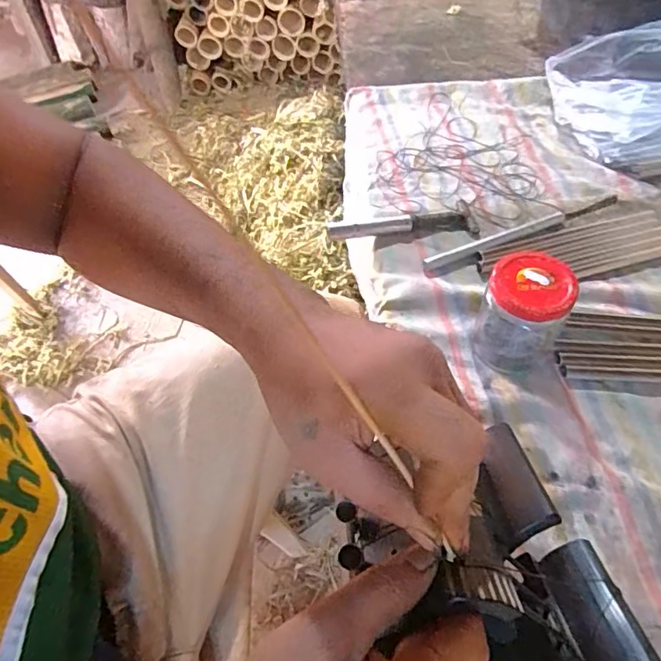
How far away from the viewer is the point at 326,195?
116.9 cm

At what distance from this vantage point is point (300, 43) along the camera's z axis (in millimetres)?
1587

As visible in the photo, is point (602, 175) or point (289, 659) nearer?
point (289, 659)

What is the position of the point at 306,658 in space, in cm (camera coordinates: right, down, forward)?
(-0.9, 12.6, 20.1)

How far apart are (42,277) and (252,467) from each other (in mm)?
1029

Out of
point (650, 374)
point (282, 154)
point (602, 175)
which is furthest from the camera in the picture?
point (282, 154)

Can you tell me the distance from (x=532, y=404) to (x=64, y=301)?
1139 millimetres

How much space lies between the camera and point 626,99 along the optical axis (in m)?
0.596

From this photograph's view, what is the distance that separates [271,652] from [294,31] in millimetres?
1691

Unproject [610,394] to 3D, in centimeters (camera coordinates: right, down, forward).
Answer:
(23.8, 5.4, 44.6)

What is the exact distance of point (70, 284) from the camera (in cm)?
126.5

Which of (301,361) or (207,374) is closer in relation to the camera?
(301,361)

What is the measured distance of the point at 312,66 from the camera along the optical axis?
1.639 metres

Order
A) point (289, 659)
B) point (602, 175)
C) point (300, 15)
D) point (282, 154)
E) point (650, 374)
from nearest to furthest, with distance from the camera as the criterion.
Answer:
point (289, 659) → point (650, 374) → point (602, 175) → point (282, 154) → point (300, 15)

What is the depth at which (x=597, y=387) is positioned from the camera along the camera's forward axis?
0.452m

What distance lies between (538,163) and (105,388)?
0.550 metres

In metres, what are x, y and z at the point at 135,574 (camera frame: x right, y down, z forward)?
(-0.147, 0.184, 0.397)

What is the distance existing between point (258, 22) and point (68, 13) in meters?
0.647

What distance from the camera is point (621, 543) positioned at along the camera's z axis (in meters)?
0.376

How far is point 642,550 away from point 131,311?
1.104 meters

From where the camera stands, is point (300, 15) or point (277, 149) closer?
point (277, 149)

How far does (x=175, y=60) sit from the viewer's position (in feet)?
5.547

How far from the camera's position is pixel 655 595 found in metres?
0.355
